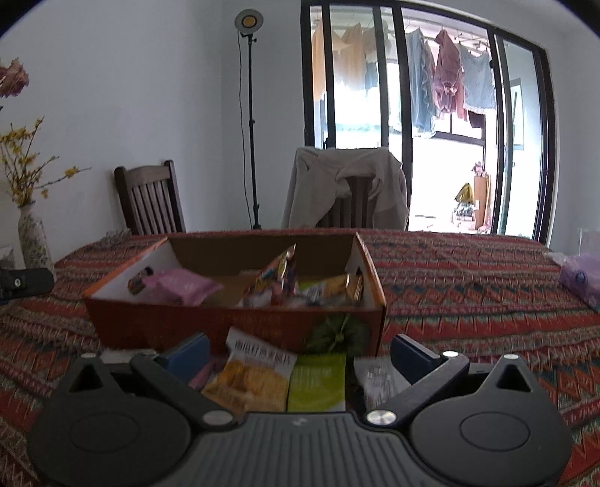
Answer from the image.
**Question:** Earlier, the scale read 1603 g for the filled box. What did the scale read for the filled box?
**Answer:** The scale read 1603 g.

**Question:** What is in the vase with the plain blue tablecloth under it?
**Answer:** The tablecloth isn't plain blue; it is red and patterned, and the vase holds yellow flowers.

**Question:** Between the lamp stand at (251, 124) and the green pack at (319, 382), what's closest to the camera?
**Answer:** green pack

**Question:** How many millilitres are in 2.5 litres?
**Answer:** 2500 millilitres

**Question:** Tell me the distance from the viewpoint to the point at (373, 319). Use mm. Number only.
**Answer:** 228

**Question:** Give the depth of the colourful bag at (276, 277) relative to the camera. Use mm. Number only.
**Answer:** 300

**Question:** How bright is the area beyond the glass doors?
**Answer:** Very bright, overexposed

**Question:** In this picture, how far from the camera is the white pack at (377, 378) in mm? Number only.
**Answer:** 219

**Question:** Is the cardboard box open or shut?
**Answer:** Open

